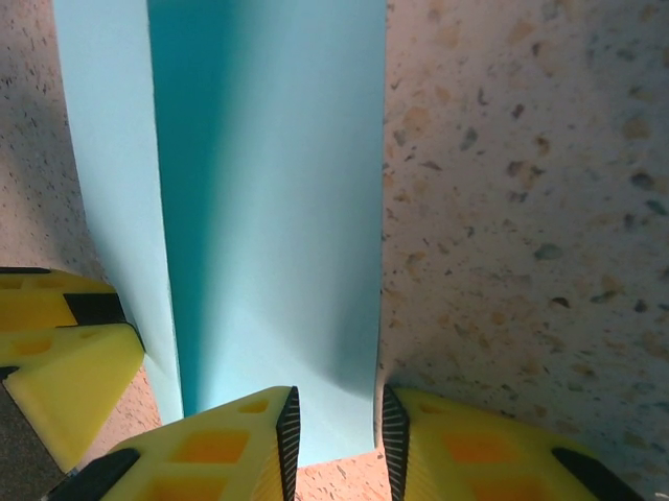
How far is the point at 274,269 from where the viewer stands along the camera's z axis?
9.9cm

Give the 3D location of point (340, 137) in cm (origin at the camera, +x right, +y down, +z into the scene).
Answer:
(0.1, -2.2, 7.5)

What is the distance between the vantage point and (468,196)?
65mm

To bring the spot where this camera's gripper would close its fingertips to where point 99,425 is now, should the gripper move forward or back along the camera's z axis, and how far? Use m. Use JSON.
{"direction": "forward", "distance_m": 0.029}

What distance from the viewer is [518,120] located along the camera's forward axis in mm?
57

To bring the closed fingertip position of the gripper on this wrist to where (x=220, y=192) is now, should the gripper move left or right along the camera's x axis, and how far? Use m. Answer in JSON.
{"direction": "left", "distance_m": 0.030}

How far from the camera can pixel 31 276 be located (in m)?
0.153

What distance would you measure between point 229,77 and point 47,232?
155 mm

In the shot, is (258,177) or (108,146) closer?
(258,177)

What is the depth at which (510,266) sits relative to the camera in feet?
0.213

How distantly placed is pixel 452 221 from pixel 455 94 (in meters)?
0.020

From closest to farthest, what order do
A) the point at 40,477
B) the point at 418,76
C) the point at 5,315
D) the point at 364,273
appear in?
the point at 418,76, the point at 364,273, the point at 40,477, the point at 5,315

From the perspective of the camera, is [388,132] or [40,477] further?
[40,477]

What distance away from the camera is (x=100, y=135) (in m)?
0.122

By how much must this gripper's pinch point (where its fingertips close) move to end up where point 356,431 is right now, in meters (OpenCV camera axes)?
(0.004, 0.010, 0.010)

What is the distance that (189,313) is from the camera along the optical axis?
0.413 ft

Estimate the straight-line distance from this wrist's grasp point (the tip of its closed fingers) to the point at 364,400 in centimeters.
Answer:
0.7

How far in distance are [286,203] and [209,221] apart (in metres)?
0.028

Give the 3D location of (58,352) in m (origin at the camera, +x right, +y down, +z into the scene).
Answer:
(-0.077, 0.027, 0.113)

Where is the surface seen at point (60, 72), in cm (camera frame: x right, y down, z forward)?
(-8.7, -5.8, 12.8)

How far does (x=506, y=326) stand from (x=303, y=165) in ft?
0.159

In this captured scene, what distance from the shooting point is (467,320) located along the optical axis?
0.073 m

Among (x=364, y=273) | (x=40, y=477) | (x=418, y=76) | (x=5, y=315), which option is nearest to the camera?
(x=418, y=76)

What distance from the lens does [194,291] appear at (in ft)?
0.397

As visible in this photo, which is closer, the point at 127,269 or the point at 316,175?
the point at 316,175

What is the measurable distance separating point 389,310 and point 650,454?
47mm
